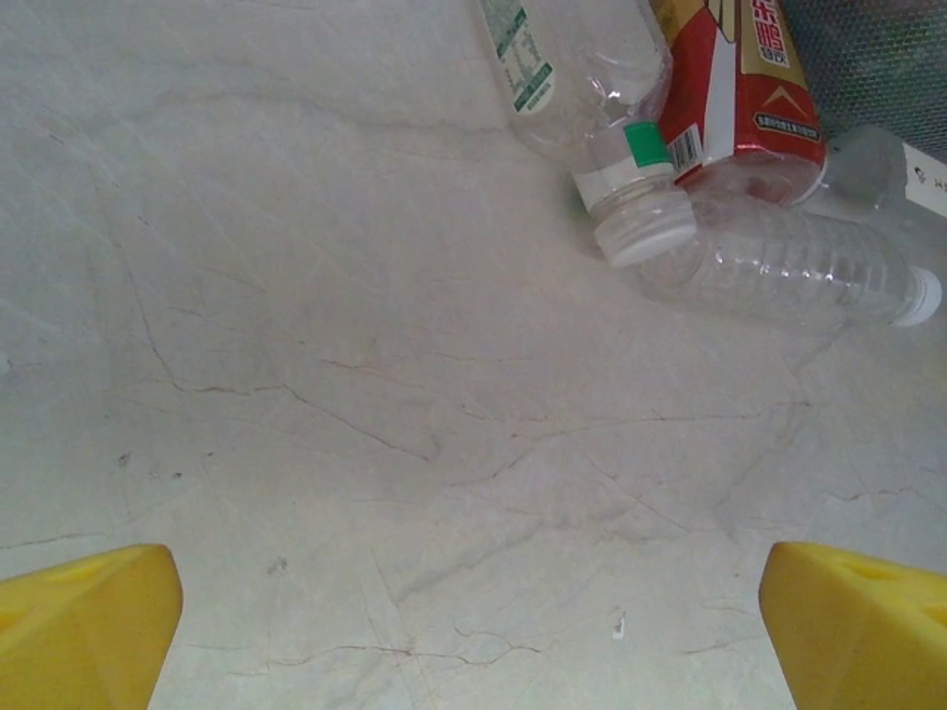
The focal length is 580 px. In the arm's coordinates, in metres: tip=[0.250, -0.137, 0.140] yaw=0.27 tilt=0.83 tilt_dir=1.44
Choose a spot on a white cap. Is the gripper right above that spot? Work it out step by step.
White cap: at (928, 292)
Spot straight below the gripper: (326, 553)
Gap right in the image ≈ 0.281 m
Gap up in the image ≈ 0.122 m
Image right, in the arm's axes = (cos(yaw), sin(yaw)) = (cos(0.27), sin(0.27)) = (0.964, 0.267)
Image up, in the arm's axes = (-sin(yaw), cos(yaw)) = (-0.267, 0.964)
Move = gap right × image right + gap up × image up = 0.281 × (0.964, 0.267) + 0.122 × (-0.267, 0.964) = (0.238, 0.193) m
Goal = tip + move = (0.250, -0.137) + (0.238, 0.193) = (0.488, 0.056) m
Distance to move = √(0.238² + 0.193²) = 0.306 m
Lined up (within 0.02 m)? 0.306 ≥ 0.02, so no
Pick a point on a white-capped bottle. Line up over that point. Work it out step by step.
White-capped bottle: at (580, 67)
Spot straight below the gripper: (326, 553)
Gap right in the image ≈ 0.077 m
Gap up in the image ≈ 0.184 m
Image right, in the arm's axes = (cos(yaw), sin(yaw)) = (cos(0.27), sin(0.27)) = (0.964, 0.267)
Image up, in the arm's axes = (-sin(yaw), cos(yaw)) = (-0.267, 0.964)
Move = gap right × image right + gap up × image up = 0.077 × (0.964, 0.267) + 0.184 × (-0.267, 0.964) = (0.025, 0.198) m
Goal = tip + move = (0.250, -0.137) + (0.025, 0.198) = (0.275, 0.061) m
Distance to move = √(0.025² + 0.198²) = 0.200 m
Lined up before moving (within 0.02 m)? 0.200 ≥ 0.02, so no
